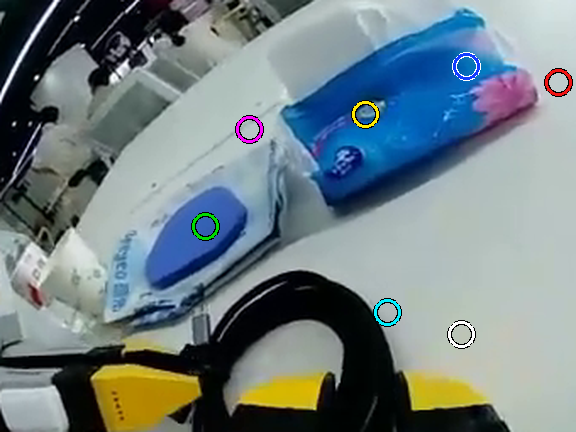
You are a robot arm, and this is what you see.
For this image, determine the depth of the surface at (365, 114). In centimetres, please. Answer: 19.9
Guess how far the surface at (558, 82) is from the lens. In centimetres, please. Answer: 15.9
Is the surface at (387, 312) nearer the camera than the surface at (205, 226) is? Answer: Yep
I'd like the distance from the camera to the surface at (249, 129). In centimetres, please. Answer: 40.6
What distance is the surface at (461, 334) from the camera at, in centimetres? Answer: 11.9
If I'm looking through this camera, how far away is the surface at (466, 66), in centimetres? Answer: 17.2
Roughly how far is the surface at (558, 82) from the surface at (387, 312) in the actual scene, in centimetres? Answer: 17.1
